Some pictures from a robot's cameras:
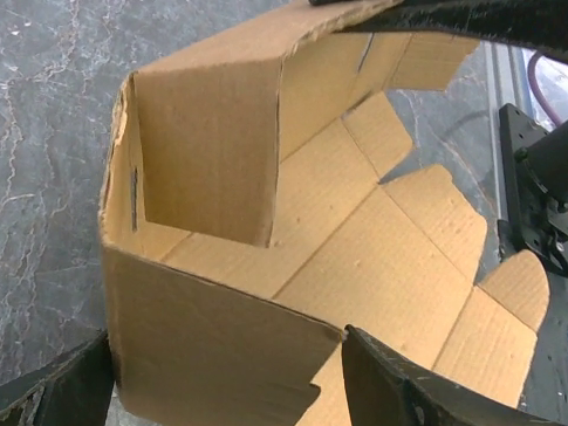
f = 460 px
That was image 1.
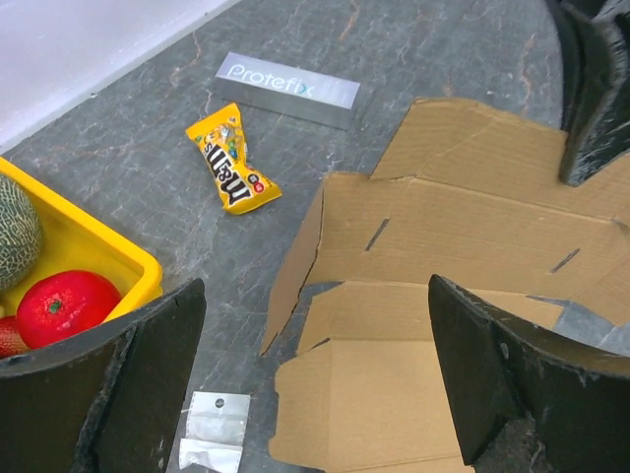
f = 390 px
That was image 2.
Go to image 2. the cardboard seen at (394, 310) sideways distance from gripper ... right: 2.2 inches
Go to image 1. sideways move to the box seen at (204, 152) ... left: 0.2 inches
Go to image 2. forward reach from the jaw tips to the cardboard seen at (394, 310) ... 2.2 inches
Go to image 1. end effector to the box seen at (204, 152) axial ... 0.4 inches
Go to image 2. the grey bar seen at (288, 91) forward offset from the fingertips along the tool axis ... 13.3 inches
